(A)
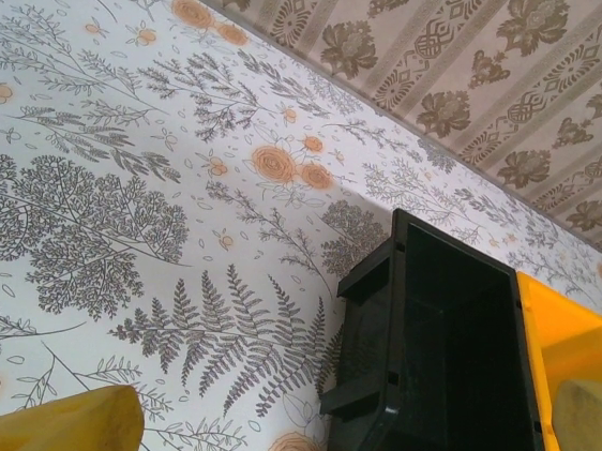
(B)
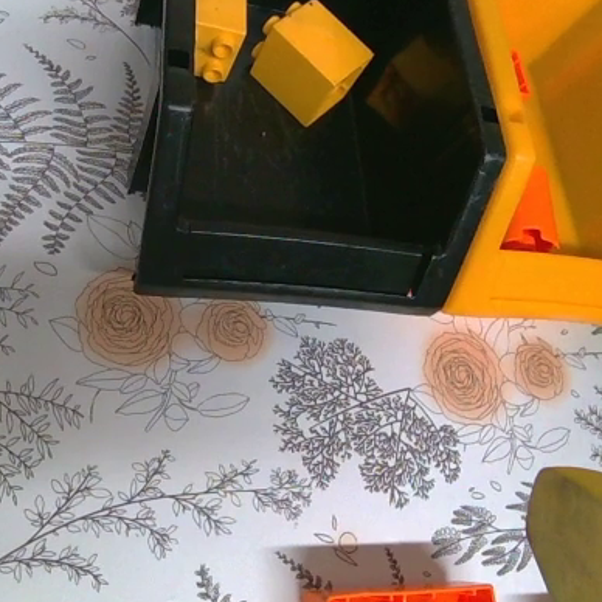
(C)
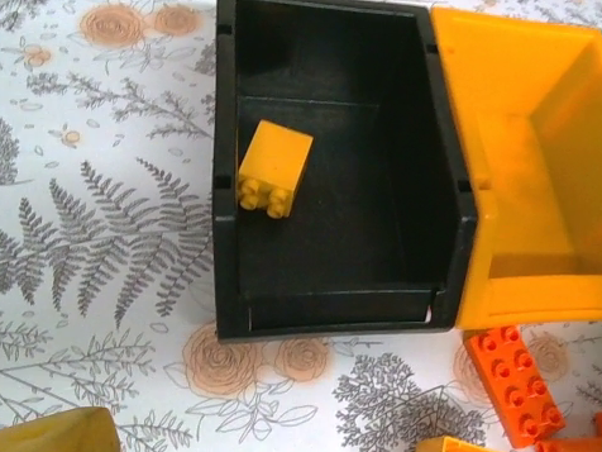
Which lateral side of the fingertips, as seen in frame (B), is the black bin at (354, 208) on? right
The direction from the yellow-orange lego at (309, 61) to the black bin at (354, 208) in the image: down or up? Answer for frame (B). down
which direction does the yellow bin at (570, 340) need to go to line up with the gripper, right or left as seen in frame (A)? left
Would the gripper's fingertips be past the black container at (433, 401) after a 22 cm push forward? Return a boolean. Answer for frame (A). true
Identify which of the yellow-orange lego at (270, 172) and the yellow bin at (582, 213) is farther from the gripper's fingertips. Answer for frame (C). the yellow bin
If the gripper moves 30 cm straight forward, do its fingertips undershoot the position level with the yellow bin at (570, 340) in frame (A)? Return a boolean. false
